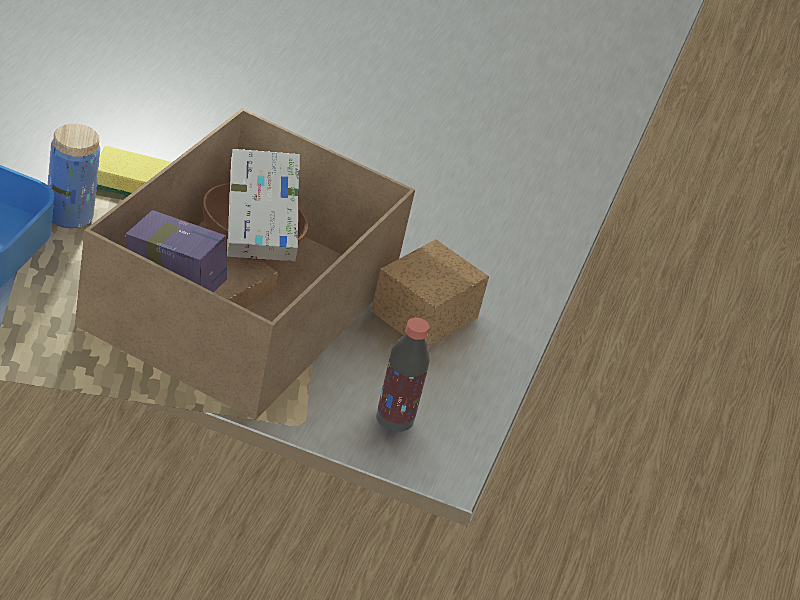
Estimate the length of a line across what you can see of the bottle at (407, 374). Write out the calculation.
Real size: about 5.1 cm
Edges: (387, 369), (424, 379)
Size in the image = sqrt((424 - 387)^2 + (379 - 369)^2) = 38 px
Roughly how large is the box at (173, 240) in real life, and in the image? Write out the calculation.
Real size: about 13.4 cm
Edges: (138, 223), (226, 267)
Size in the image = sqrt((226 - 138)^2 + (267 - 223)^2) = 98 px
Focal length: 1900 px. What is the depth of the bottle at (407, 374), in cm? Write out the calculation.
Depth = focal length * real size / size in the image = 1900 * 5.1 / 38 = 255.0 cm
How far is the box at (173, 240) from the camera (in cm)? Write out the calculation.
Depth = focal length * real size / size in the image = 1900 * 13.4 / 98 = 259.8 cm
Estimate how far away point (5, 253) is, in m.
2.662
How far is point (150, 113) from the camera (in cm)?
309.5
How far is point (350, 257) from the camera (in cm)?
263.6
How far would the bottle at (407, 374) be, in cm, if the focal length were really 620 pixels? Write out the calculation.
Depth = focal length * real size / size in the image = 620 * 5.1 / 38 = 83.2 cm
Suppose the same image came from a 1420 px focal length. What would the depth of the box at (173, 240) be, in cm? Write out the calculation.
Depth = focal length * real size / size in the image = 1420 * 13.4 / 98 = 194.2 cm
